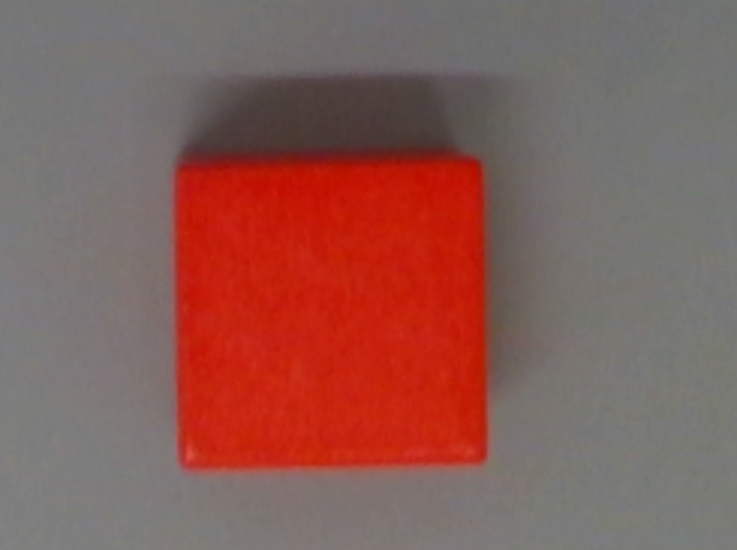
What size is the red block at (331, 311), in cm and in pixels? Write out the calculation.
Physical size ≈ 4.4 cm
Edges: (180, 313), (487, 309)
Size in the image = √((487 − 180)² + (313 − 309)²) = 307 px
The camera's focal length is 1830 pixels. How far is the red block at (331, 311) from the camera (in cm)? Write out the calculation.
Distance from the camera = focal length × physical size ÷ size in the image = 1830 × 4.4 ÷ 307 = 26.2 cm
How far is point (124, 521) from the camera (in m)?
0.281
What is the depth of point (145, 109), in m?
0.283
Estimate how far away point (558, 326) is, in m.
0.283
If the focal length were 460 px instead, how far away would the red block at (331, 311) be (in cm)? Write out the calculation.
Distance from the camera = focal length × physical size ÷ size in the image = 460 × 4.4 ÷ 307 = 6.6 cm
